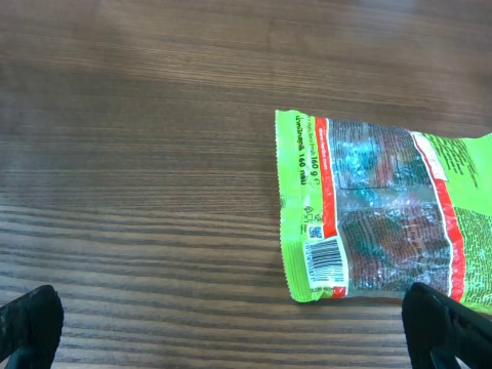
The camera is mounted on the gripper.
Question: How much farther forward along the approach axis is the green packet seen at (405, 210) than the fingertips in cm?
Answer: 11.2 centimetres

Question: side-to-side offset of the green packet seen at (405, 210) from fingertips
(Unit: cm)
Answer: 10.9 centimetres to the right

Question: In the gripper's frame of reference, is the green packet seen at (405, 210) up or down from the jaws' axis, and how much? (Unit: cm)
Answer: 3.5 centimetres down

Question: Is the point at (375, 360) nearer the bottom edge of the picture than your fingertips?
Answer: yes

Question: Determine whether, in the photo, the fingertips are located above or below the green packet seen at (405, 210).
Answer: below

